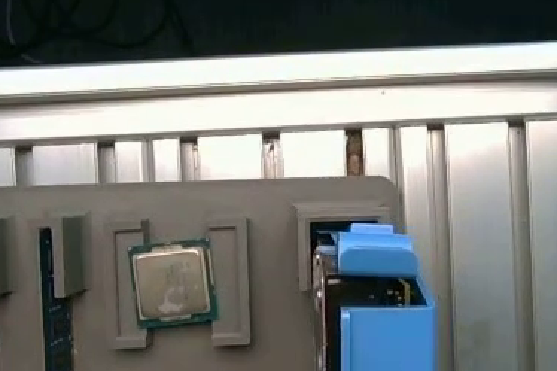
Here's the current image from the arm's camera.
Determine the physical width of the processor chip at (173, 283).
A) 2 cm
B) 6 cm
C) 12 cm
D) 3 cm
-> D)
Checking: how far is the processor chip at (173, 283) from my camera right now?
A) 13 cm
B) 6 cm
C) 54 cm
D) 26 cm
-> D)
